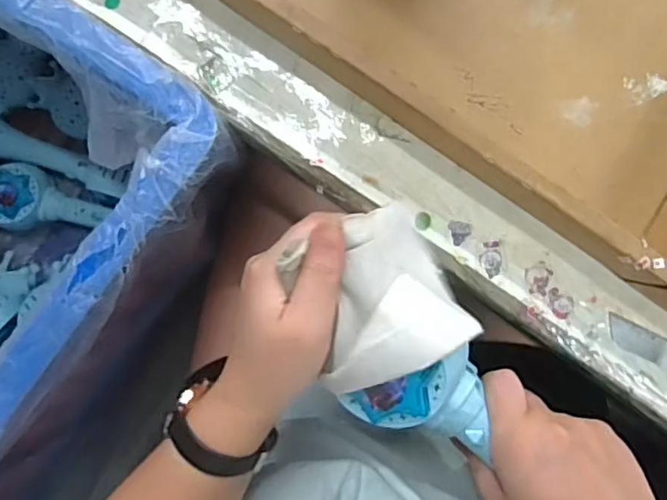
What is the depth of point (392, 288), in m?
0.29
